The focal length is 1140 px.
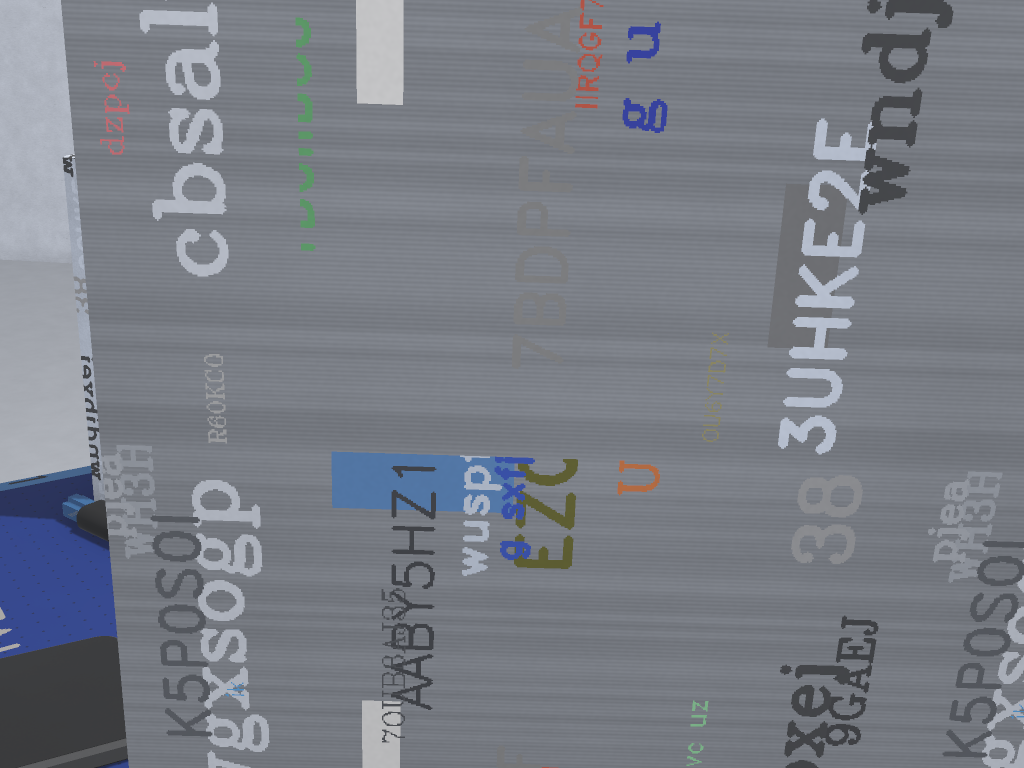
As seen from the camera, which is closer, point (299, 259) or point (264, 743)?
point (299, 259)

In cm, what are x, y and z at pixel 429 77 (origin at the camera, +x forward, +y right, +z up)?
(12.9, -0.9, 3.5)

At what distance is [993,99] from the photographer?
130mm

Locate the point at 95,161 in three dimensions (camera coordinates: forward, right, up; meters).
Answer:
(0.132, -0.048, 0.026)

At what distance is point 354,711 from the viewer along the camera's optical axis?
0.16 m

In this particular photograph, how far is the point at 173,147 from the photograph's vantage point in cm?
13.1

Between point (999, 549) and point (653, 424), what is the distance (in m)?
0.05

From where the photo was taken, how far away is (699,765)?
0.16 meters

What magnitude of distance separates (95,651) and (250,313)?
335 millimetres

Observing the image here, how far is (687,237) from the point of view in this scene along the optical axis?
0.14 metres

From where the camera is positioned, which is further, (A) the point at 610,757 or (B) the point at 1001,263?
(A) the point at 610,757

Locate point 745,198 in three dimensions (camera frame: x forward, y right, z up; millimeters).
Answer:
(134, 27, 22)

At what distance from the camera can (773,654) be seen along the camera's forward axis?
0.505 ft

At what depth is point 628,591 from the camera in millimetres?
151

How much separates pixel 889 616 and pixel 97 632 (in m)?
0.38

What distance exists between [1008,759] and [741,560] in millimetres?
50

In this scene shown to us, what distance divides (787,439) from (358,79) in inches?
2.68

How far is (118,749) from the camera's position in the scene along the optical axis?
0.38 metres

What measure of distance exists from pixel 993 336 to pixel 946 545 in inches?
1.12

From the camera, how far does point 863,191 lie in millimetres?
133
